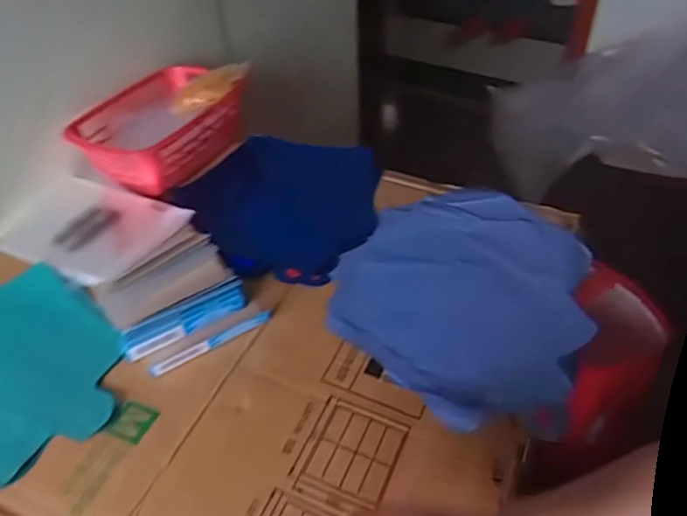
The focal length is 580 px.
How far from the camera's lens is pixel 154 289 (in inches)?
23.22

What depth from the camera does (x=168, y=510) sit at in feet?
1.425

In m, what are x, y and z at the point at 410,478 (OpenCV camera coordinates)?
(0.052, 0.172, 0.455)

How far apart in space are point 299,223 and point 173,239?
0.193 metres

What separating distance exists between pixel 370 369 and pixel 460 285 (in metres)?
0.139

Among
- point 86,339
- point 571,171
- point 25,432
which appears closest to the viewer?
point 25,432

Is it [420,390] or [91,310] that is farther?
[91,310]

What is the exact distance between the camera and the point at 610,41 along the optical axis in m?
2.372

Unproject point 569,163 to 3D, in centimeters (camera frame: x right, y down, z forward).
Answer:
(87.5, -36.7, 225.7)

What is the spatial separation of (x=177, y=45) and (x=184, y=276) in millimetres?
514

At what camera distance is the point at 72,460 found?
18.24 inches

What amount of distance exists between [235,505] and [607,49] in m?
2.525

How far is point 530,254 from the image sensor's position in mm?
639

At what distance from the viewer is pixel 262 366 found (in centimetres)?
53.3

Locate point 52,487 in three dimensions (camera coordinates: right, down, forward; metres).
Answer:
(-0.224, 0.176, 0.447)

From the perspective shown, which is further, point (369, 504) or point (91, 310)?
point (91, 310)

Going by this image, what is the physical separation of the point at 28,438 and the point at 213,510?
17.2 centimetres

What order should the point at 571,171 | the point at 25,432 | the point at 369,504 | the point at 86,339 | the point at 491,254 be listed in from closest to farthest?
the point at 369,504 → the point at 25,432 → the point at 86,339 → the point at 491,254 → the point at 571,171

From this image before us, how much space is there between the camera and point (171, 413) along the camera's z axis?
49.5cm

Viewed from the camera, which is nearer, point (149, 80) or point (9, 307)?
point (9, 307)

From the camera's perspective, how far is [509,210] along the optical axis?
27.15 inches

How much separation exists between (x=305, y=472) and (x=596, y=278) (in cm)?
62.5

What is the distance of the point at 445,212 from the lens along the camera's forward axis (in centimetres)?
69.3
